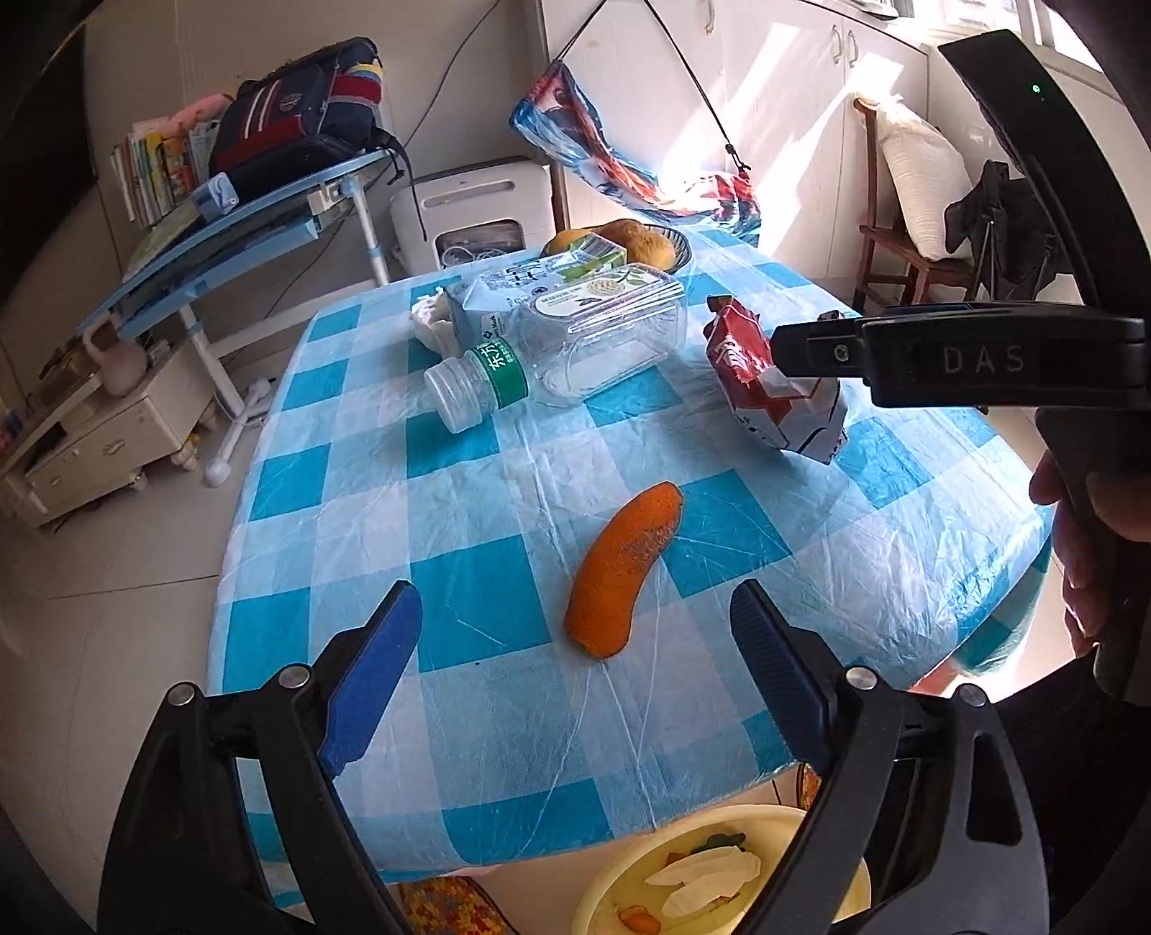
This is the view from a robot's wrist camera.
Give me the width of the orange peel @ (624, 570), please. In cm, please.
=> approximately 2.5 cm
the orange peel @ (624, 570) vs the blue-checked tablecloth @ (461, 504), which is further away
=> the blue-checked tablecloth
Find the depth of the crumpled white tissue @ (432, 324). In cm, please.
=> approximately 30.2 cm
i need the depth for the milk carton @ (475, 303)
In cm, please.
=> approximately 25.3 cm
